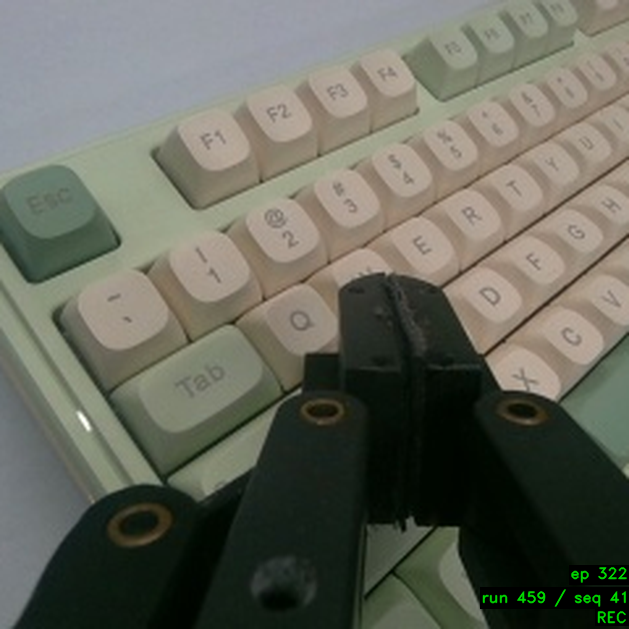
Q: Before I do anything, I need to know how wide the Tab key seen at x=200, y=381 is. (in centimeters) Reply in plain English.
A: Measured across, the Tab key seen at x=200, y=381 comes to 1.8 centimetres.
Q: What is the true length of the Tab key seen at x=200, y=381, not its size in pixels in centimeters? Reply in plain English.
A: At its longest, the Tab key seen at x=200, y=381 measures roughly 2.6 centimetres.
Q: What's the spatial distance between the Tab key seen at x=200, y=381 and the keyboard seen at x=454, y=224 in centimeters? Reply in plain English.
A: The 3D distance between the Tab key seen at x=200, y=381 and the keyboard seen at x=454, y=224 comes to 7.4 centimetres.
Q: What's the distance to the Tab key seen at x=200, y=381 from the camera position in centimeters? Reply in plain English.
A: Measured from the camera, the Tab key seen at x=200, y=381 is 10.3 centimetres away.
